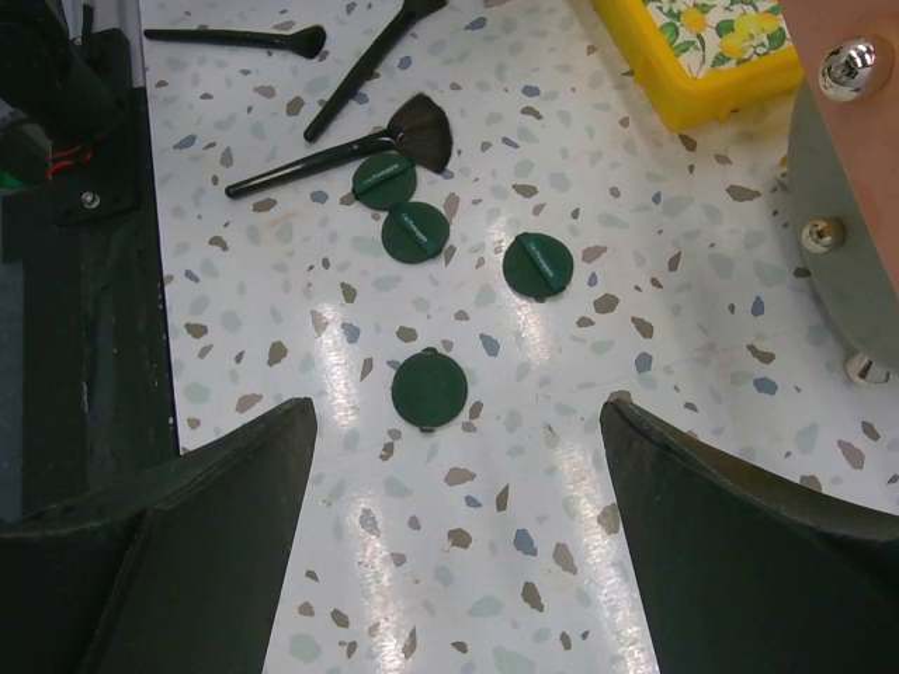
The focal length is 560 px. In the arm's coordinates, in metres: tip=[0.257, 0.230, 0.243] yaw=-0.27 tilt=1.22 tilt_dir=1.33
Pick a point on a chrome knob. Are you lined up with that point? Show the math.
Chrome knob: pixel (857, 69)
Where the gripper would land if lowered straight down: (486, 489)
Offset right in the picture ≈ 0.144 m
Offset up in the picture ≈ 0.126 m
Picture right, in the arm's axes = (cos(yaw), sin(yaw)) = (cos(-0.27), sin(-0.27)) = (0.964, -0.267)
Picture up, in the arm's axes = (-sin(yaw), cos(yaw)) = (0.267, 0.964)
Move = offset right × picture right + offset up × picture up = 0.144 × (0.964, -0.267) + 0.126 × (0.267, 0.964) = (0.172, 0.083) m
Target = tip + move = (0.257, 0.230) + (0.172, 0.083) = (0.429, 0.313) m
Length of the move = √(0.172² + 0.083²) = 0.191 m
Lined up (within 0.02 m)? 0.191 ≥ 0.02, so no
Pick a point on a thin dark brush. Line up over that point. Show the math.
Thin dark brush: pixel (419, 125)
Where the gripper would land if lowered straight down: (486, 489)
Offset right in the picture ≈ -0.048 m
Offset up in the picture ≈ 0.282 m
Picture right, in the arm's axes = (cos(yaw), sin(yaw)) = (cos(-0.27), sin(-0.27)) = (0.964, -0.267)
Picture up, in the arm's axes = (-sin(yaw), cos(yaw)) = (0.267, 0.964)
Move = offset right × picture right + offset up × picture up = -0.048 × (0.964, -0.267) + 0.282 × (0.267, 0.964) = (0.029, 0.285) m
Target = tip + move = (0.257, 0.230) + (0.029, 0.285) = (0.286, 0.515) m
Length of the move = √(0.029² + 0.285²) = 0.286 m
Lined up before the move (within 0.02 m)? 0.286 ≥ 0.02, so no
